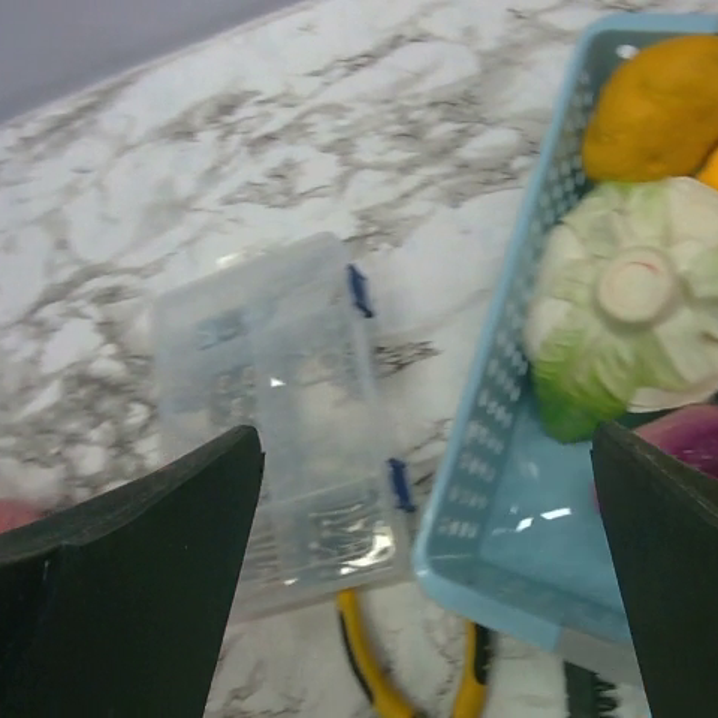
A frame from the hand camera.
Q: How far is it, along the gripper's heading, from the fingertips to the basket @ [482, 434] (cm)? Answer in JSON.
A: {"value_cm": 7.2}
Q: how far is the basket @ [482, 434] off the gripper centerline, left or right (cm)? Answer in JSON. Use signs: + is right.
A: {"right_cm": 2.3}
